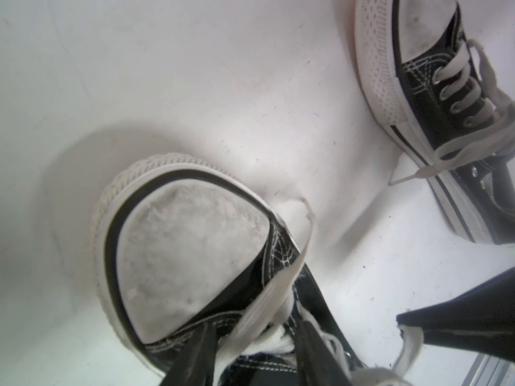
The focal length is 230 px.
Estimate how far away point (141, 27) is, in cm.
10.6
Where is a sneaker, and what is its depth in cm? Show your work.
Position in the image: (198, 257)
Opposite edges: (133, 352), (304, 261)
Apparent span = √((304 − 133)² + (352 − 261)²) = 194 px
Real span ≈ 8.0 cm
Distance from the camera = focal length × real span ÷ apparent span = 230 × 8.0 ÷ 194 = 9.5 cm
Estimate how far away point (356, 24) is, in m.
0.143
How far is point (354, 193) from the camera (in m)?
0.172
